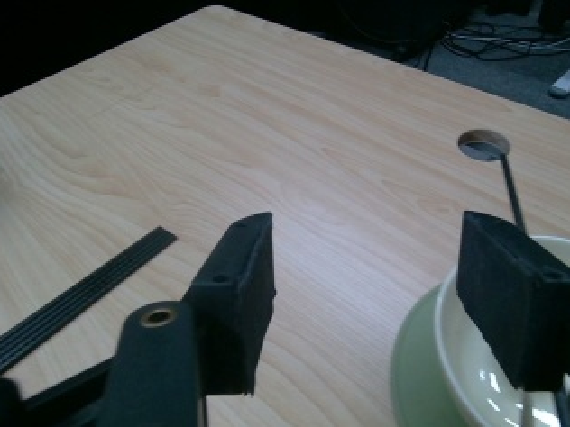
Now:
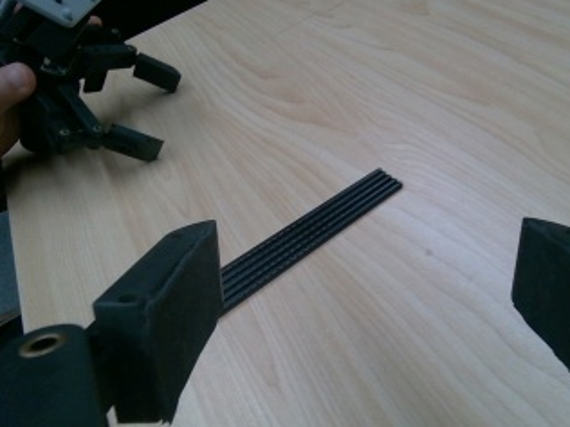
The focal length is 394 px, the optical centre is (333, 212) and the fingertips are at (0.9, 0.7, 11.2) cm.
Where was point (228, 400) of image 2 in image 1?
out of view
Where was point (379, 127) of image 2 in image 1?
[166, 192]
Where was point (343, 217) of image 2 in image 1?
[125, 268]
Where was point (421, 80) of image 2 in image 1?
[204, 150]
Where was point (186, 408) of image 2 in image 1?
out of view
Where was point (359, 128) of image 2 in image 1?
[150, 195]
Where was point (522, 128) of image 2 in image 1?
[271, 183]
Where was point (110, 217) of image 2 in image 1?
out of view
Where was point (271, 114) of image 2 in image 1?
[75, 189]
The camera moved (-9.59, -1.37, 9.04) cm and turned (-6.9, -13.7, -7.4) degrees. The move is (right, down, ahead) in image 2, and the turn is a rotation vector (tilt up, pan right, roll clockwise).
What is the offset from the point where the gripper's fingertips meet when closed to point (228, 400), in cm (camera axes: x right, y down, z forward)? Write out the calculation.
Same point in image 1: out of view, so can't triangulate
Estimated depth ≈ 20.3 cm
Right of the camera = (x - centre x) * depth / focal length = (228 - 333) * 20.3 / 394 = -5.4 cm
Down from the camera = (y - centre y) * depth / focal length = (400 - 212) * 20.3 / 394 = 9.7 cm
From the fingertips = (right, down, depth) - fingertips = (-5.4, 9.7, 20.3) - (0.9, 0.7, 11.2) = (-6.3, 9.0, 9.1) cm
Would the fingertips close on that exact spot? no
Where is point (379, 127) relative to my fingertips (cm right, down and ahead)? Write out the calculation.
Same point in image 1: (166, 192)
Lens distortion: small
With the camera's turn undone = (166, 192) rotated by (6.9, 13.7, 7.4) degrees = (273, 132)
Shift in x = 273 - 379 = -106 px
Pixels from centre = 273 - 333 = -60 px
Depth = (focal length * move right - pixels from centre * move ahead) / shift = (394 * (-9.59) - (-60) * 9.04) / (-106) = (-3778.46 - (-542.4)) / (-106) = -3236.06 / (-106) = 30.5 cm
Right of the camera = (x - centre x) * depth / focal length = (379 - 333) * 30.5 / 394 = 3.6 cm
Down from the camera = (y - centre y) * depth / focal length = (127 - 212) * 30.5 / 394 = -6.6 cm
From the fingertips = (right, down, depth) - fingertips = (3.6, -6.6, 30.5) - (0.9, 0.7, 11.2) = (2.7, -7.3, 19.3) cm
Would the fingertips close on that exact spot? no
